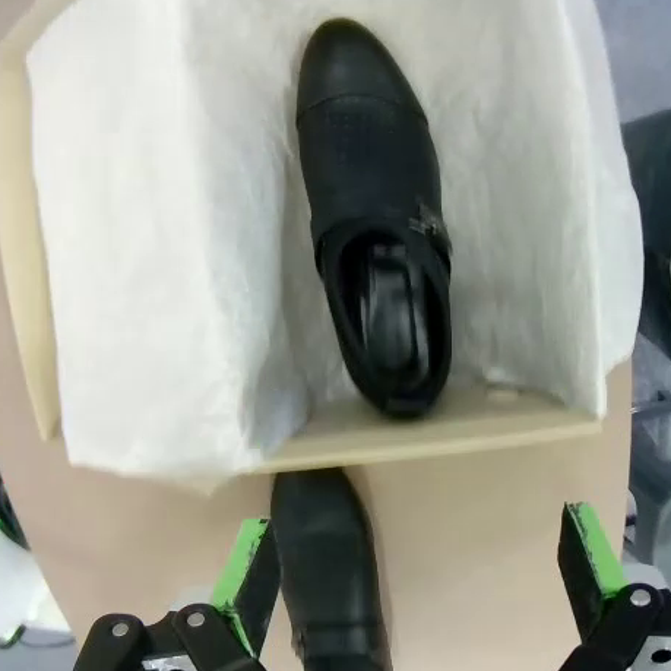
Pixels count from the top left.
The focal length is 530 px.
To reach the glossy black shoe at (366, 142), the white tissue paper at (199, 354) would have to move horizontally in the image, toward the right.
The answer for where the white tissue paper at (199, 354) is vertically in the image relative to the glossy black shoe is down.
